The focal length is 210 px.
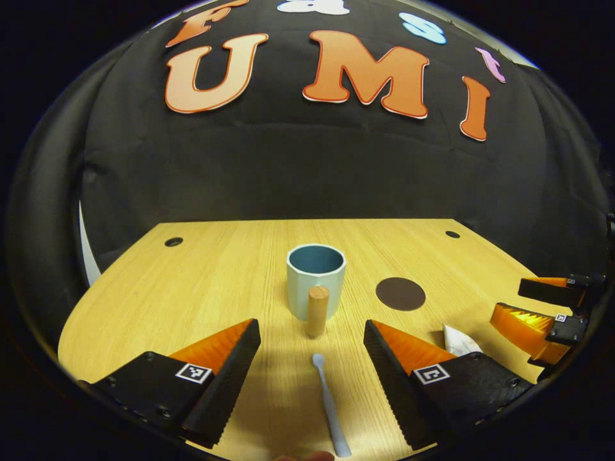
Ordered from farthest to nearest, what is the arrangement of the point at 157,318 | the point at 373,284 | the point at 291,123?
1. the point at 291,123
2. the point at 373,284
3. the point at 157,318

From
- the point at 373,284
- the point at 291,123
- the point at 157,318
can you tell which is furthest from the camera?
the point at 291,123

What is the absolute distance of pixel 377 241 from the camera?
0.45 meters

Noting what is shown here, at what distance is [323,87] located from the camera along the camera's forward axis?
407mm

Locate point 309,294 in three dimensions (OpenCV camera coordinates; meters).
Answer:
(0.002, 0.059, 0.165)

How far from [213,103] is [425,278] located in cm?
65.6

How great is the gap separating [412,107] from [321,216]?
455mm

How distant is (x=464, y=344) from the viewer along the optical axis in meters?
0.16

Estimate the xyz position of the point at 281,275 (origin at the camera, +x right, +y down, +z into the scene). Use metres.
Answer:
(-0.042, 0.082, 0.334)

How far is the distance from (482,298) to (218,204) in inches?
26.99

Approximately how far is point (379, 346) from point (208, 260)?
35.3 centimetres

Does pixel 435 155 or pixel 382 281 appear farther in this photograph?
pixel 435 155

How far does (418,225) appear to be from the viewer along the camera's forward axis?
555mm

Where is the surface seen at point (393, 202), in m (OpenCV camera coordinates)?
(0.258, -0.100, 0.601)

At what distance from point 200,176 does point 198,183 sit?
0.083 feet

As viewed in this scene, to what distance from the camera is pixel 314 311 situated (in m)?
0.17

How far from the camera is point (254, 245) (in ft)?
1.42

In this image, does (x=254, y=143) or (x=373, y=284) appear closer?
(x=373, y=284)

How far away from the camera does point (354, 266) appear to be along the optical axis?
0.36 meters

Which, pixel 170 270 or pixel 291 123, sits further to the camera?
pixel 291 123

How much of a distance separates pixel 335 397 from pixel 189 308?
0.754 ft

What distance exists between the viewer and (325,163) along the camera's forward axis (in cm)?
53.6

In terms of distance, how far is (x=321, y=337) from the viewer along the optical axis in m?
0.21
